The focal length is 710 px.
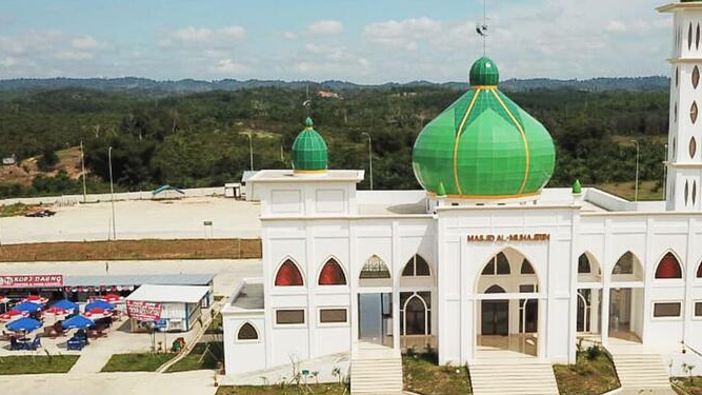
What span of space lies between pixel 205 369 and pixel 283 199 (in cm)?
890

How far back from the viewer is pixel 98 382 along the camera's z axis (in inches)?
1277

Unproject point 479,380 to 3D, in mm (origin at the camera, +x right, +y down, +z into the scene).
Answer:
(5575, 7952, 30940)

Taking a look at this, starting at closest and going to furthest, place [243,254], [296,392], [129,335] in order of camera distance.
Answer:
[296,392] < [129,335] < [243,254]

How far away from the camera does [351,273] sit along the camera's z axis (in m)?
32.9

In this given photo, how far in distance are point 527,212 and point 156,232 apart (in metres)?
44.6

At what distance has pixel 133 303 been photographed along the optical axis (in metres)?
39.4

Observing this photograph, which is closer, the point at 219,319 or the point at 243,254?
the point at 219,319

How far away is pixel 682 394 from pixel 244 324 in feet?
63.4

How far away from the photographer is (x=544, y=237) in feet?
104

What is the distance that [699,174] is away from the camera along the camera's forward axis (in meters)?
34.4

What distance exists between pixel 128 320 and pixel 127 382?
1012 cm

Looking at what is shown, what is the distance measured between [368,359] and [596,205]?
666 inches

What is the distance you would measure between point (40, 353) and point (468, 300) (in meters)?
22.0

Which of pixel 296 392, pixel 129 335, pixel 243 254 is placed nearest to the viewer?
pixel 296 392

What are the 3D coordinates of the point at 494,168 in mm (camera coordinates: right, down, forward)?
(6586, -1356, 32748)

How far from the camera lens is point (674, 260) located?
33.4 meters

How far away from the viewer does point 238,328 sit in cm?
3300

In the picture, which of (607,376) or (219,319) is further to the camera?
(219,319)

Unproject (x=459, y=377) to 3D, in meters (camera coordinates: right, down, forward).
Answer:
(4.77, 7.91, 31.33)

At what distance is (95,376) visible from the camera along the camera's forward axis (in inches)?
1308

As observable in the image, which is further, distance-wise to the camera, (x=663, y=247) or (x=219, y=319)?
(x=219, y=319)

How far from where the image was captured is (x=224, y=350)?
109ft
